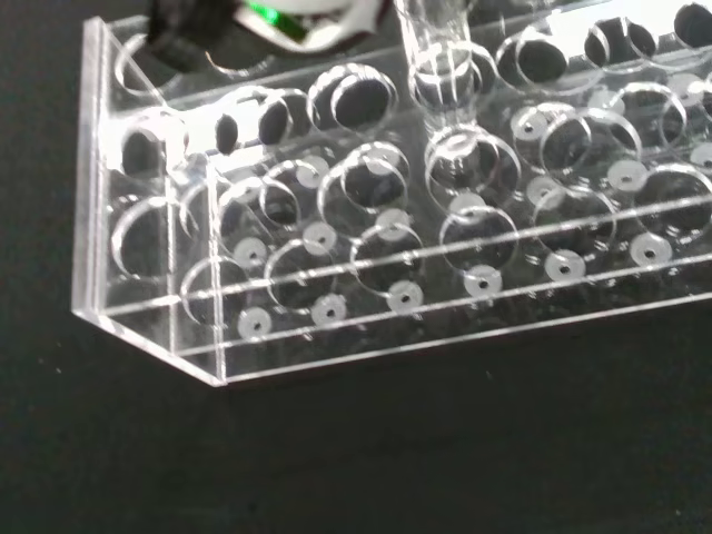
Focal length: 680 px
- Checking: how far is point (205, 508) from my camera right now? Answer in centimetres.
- 20.1cm.
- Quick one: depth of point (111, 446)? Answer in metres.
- 0.213m.
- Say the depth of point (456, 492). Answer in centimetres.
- 18.9cm.
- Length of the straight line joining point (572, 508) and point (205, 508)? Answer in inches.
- 4.1in.
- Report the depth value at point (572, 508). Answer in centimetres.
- 18.2cm.
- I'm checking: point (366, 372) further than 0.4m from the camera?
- No.
